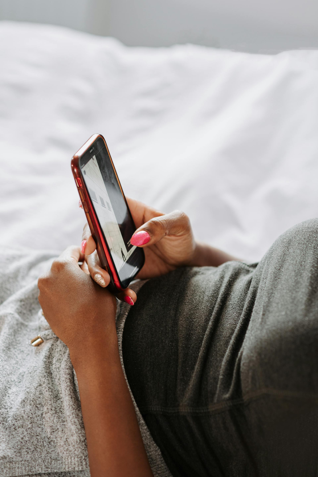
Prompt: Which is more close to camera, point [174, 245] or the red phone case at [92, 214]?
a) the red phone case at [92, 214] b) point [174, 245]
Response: a

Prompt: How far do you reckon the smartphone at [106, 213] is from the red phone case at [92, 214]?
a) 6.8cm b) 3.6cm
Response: b

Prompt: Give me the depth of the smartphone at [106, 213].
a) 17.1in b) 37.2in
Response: a

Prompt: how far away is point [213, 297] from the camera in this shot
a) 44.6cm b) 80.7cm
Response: a

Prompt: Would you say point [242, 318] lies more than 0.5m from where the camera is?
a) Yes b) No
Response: b

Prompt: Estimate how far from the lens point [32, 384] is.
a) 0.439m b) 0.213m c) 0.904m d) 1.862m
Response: a

